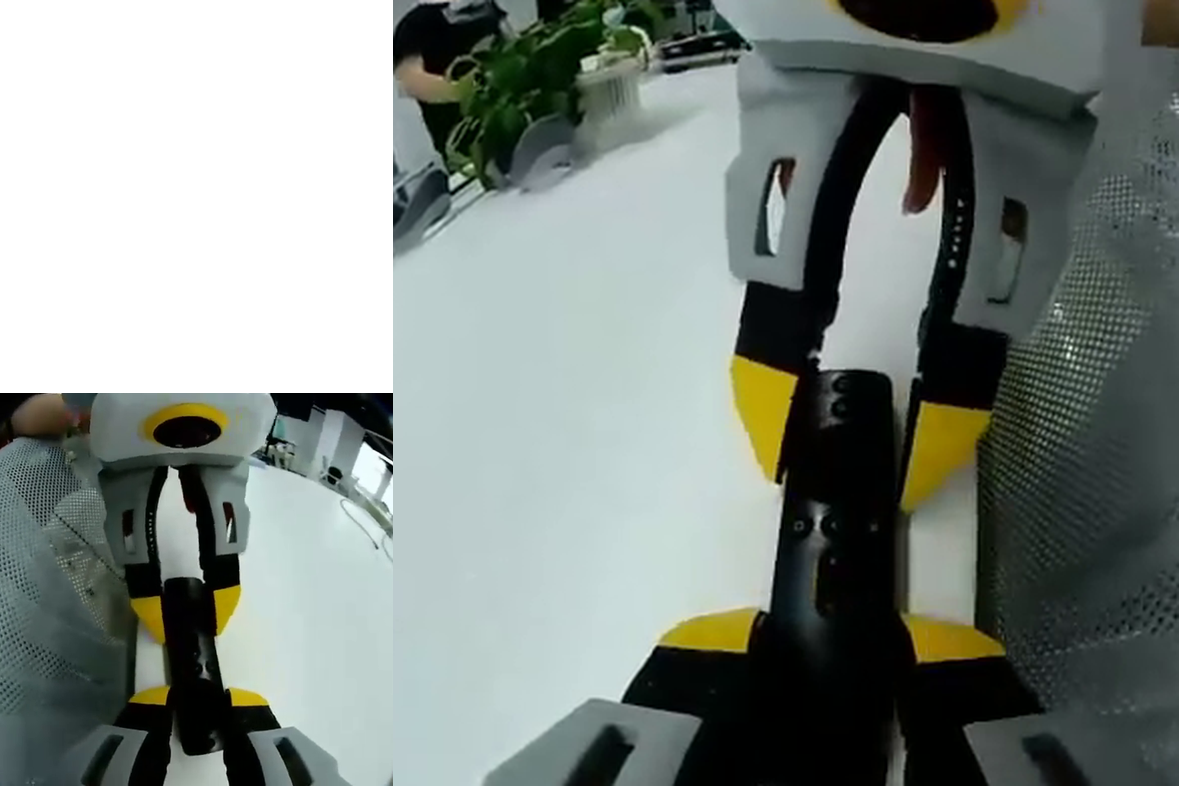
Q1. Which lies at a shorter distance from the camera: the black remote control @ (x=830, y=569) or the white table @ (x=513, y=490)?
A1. the black remote control

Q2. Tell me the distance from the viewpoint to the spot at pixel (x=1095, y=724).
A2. approx. 3.9 cm

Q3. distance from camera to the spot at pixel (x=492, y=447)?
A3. approx. 17.8 cm

